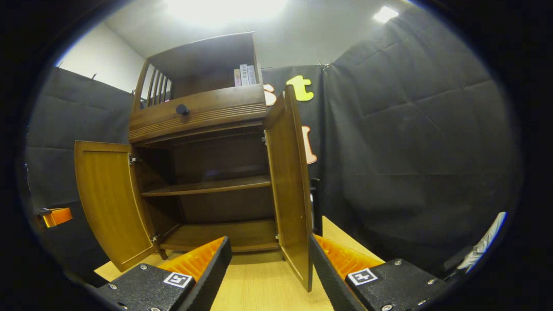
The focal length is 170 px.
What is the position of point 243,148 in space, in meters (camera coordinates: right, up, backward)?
(-0.173, 0.043, -0.863)

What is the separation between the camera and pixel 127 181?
41.6 centimetres

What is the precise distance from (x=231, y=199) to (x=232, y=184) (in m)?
0.363

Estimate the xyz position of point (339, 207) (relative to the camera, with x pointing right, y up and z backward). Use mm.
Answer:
(452, -408, -1059)

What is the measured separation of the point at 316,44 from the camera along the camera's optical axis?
51.16 inches

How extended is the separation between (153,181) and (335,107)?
125.9 centimetres

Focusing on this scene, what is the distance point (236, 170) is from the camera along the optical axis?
0.856m

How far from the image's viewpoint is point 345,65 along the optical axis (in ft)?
3.148

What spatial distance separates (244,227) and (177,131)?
1.984ft

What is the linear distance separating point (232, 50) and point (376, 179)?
1079 mm

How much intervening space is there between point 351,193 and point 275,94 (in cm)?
103.0

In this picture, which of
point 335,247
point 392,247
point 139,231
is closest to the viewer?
point 335,247

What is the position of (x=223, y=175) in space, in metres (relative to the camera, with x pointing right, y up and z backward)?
(-0.285, -0.122, -0.846)

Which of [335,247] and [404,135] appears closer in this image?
[335,247]

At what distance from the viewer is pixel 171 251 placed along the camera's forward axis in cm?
55.4

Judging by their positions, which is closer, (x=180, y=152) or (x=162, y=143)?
(x=162, y=143)

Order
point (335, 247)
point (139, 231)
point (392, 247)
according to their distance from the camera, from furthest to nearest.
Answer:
1. point (392, 247)
2. point (139, 231)
3. point (335, 247)

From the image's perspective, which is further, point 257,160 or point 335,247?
point 257,160

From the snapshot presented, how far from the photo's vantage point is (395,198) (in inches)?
25.15

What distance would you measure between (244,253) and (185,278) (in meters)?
0.714

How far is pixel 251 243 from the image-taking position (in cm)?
56.7

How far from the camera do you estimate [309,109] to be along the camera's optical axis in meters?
1.259

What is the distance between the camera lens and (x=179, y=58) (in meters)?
0.612
